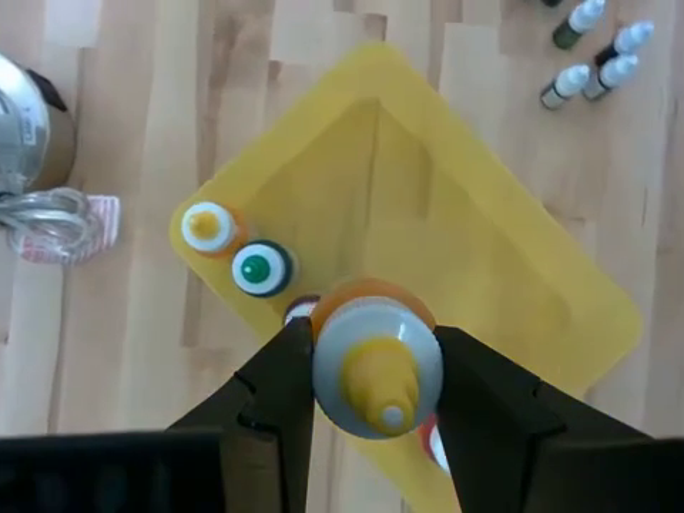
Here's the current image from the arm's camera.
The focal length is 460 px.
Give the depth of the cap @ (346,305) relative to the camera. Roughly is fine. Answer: 103 mm
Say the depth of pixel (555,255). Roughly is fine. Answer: 352 mm
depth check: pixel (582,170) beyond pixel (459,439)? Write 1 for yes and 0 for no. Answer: 1
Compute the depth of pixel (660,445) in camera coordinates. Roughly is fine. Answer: 43 mm
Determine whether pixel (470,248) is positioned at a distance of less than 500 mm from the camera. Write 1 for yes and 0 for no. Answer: 1
